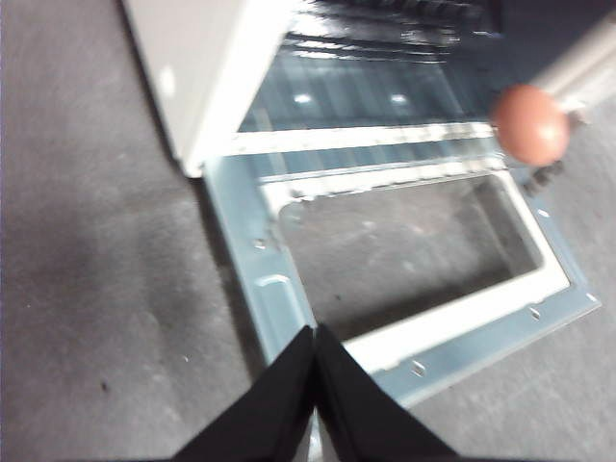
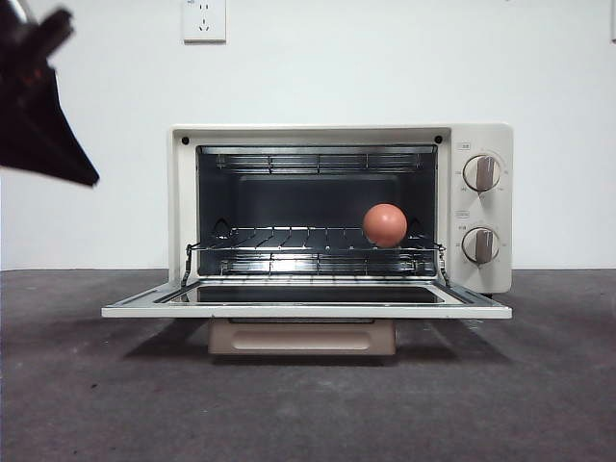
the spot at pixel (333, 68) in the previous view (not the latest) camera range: 37 cm.
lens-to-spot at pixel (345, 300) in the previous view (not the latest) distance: 30 cm.
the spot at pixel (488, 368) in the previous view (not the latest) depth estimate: 33 cm.
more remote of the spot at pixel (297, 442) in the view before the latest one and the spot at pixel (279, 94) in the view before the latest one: The spot at pixel (279, 94) in the view before the latest one.
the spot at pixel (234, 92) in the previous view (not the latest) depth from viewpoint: 20 cm.
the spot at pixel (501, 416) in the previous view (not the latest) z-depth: 32 cm.
